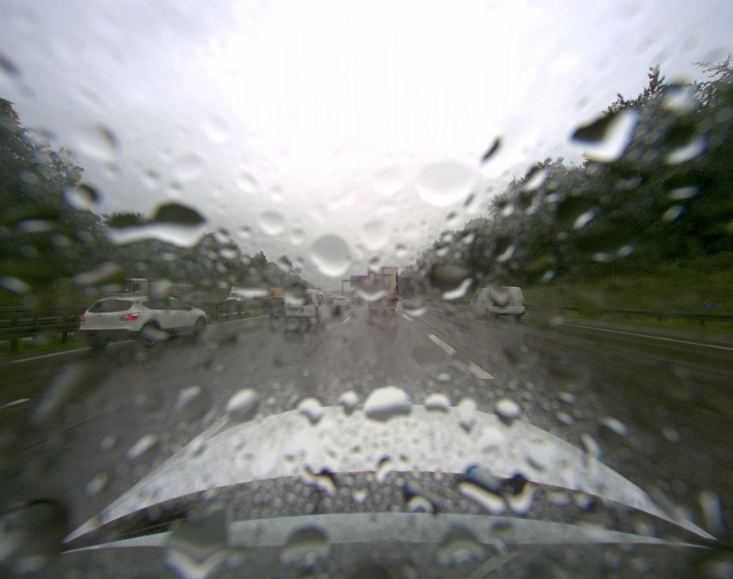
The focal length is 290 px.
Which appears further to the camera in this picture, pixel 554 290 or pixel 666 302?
pixel 554 290

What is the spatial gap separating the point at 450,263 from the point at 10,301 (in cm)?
6627

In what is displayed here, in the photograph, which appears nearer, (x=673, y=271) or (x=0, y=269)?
(x=673, y=271)

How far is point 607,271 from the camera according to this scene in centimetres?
2717

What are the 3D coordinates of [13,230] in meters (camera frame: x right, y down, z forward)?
(-41.80, -6.87, 36.34)

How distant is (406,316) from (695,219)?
21737 millimetres

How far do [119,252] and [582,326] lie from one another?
245 ft

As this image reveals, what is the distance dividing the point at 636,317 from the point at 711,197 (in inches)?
337

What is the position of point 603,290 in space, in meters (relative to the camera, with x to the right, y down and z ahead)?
(18.01, 0.07, 21.56)

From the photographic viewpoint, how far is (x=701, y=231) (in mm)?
18096

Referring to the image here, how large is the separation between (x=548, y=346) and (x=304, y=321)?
33.2ft

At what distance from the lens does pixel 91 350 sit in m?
8.38

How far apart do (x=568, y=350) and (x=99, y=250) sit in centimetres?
7390

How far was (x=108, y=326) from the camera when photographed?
333 inches

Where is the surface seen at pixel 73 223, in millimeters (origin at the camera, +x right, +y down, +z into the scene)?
(-46351, -10346, 48315)

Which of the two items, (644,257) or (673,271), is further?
(644,257)

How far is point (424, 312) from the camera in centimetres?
2448

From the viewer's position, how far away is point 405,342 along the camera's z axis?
24.6 metres

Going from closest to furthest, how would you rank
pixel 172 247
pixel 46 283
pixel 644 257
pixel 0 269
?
pixel 644 257, pixel 46 283, pixel 0 269, pixel 172 247

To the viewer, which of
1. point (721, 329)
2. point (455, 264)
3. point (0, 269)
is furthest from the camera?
point (455, 264)

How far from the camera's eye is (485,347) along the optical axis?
26.2 feet

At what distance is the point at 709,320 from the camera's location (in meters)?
12.9

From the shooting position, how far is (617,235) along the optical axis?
24957mm
